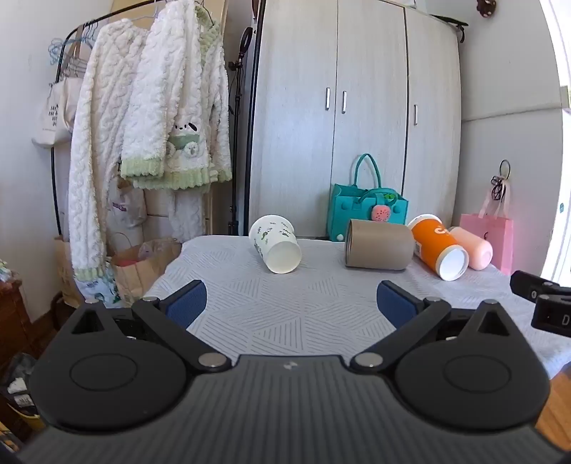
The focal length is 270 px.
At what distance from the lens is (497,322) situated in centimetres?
6.5

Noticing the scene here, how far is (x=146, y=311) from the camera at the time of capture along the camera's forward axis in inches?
3.13

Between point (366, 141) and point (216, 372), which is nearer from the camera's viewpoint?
point (216, 372)

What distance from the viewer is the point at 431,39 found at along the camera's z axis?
957 millimetres

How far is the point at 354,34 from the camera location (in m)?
0.940

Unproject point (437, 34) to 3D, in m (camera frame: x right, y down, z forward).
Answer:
(0.766, -0.951, 0.949)

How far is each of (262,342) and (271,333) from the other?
1.7 centimetres

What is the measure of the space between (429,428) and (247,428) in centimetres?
3.6

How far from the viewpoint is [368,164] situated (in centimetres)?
107.5

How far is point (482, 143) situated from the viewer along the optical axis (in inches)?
38.21

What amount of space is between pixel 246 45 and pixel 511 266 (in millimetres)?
1484

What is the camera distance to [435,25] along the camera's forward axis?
934mm

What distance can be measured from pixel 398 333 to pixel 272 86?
42.37 inches

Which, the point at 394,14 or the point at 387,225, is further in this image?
the point at 394,14

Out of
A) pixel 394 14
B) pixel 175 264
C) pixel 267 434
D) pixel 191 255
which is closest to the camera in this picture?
pixel 267 434

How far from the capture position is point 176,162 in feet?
2.307

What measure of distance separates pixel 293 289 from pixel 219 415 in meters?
0.293

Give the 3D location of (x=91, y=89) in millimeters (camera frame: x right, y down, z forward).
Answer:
(-608, -406, 580)

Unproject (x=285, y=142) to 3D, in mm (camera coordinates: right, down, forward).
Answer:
(-9, -311, 1039)

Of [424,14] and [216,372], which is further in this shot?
[424,14]

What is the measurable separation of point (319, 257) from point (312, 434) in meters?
0.406

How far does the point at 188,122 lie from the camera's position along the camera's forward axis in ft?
2.265

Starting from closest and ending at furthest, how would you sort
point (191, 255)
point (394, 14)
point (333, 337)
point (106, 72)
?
point (333, 337) → point (191, 255) → point (106, 72) → point (394, 14)
